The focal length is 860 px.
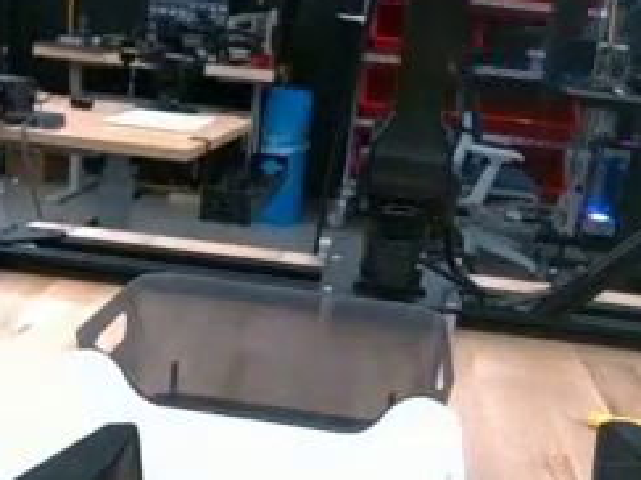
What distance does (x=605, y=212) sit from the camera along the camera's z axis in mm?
4287

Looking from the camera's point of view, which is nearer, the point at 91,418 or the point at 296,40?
the point at 91,418

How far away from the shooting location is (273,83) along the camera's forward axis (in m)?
4.24

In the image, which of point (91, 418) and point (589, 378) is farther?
point (589, 378)

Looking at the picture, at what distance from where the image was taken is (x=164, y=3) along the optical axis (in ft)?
15.51

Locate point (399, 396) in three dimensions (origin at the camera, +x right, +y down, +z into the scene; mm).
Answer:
(51, 102, 549)

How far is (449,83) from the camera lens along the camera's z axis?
697mm

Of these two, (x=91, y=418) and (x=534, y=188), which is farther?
(x=534, y=188)

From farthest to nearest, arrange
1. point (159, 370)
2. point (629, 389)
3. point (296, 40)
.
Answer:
point (296, 40), point (629, 389), point (159, 370)

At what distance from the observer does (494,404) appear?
60.8 cm

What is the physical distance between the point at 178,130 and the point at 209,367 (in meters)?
1.68

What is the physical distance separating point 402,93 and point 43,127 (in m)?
1.48

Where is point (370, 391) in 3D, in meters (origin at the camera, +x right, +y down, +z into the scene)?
(0.032, 0.099, 0.553)

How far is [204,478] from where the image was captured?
37.4 centimetres

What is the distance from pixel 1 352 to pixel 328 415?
24.2cm

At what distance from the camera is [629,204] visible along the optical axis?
409.4 cm

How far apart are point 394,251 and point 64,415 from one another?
0.42 meters

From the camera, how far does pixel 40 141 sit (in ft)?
6.41

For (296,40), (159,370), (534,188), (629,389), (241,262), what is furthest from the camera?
(296,40)

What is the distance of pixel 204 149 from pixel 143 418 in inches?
64.65

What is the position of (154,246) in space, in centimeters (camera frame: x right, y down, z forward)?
(-16.5, 0.8, 84.7)

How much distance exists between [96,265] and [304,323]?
0.31m

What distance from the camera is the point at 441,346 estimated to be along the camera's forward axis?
0.52 meters
